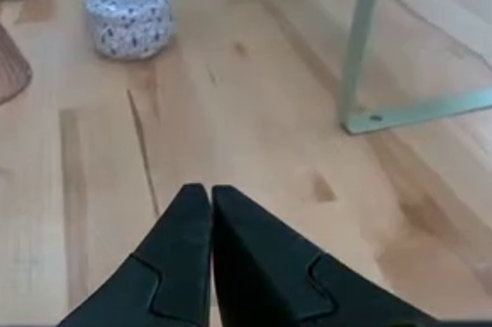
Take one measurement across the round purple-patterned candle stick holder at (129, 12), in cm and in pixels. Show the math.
True span ≈ 5.8 cm
Edge pixels: (87, 19), (173, 19)
Span in pixels = 173 - 87 = 86 px
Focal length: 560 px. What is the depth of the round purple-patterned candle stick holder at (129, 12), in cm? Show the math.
Depth = focal length · true span / span in pixels = 560 · 5.8 / 86 = 37.8 cm
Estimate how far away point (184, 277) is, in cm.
6.9
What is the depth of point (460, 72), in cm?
35.3
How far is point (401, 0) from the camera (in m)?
0.438
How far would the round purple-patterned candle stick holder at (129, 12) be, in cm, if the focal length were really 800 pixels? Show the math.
Depth = focal length · true span / span in pixels = 800 · 5.8 / 86 = 54.0 cm
